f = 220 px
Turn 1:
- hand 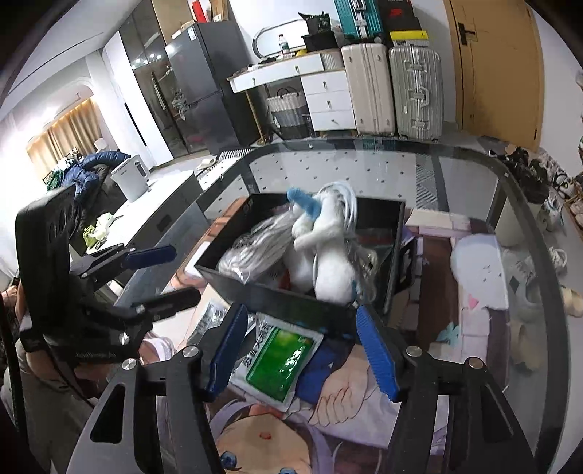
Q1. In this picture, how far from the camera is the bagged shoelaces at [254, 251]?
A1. 186 mm.

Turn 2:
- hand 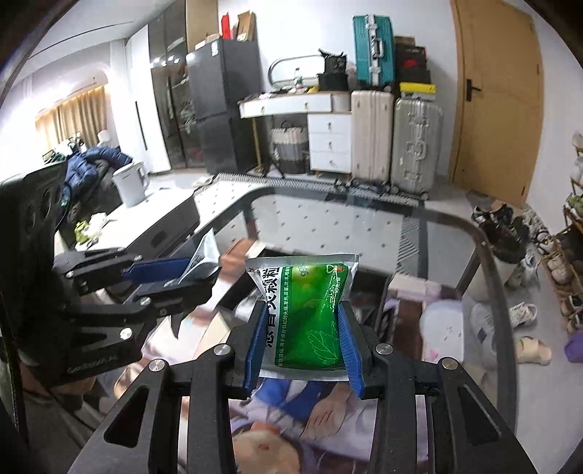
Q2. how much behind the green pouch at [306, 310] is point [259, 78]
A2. 1619 mm.

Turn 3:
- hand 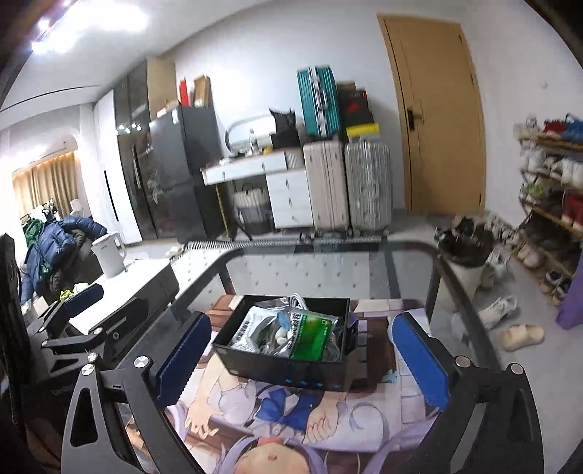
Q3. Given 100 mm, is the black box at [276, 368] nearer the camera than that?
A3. No.

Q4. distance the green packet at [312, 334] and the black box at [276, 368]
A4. 63 mm.

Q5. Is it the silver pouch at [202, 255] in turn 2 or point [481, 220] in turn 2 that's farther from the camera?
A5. Point [481, 220] in turn 2.

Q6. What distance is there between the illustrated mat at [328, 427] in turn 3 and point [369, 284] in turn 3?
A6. 355 mm.

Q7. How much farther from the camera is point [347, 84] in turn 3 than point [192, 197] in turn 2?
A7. 509 mm.

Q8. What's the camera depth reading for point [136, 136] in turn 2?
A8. 2185 mm.

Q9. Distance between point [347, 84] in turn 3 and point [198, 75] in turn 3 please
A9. 1728 mm.

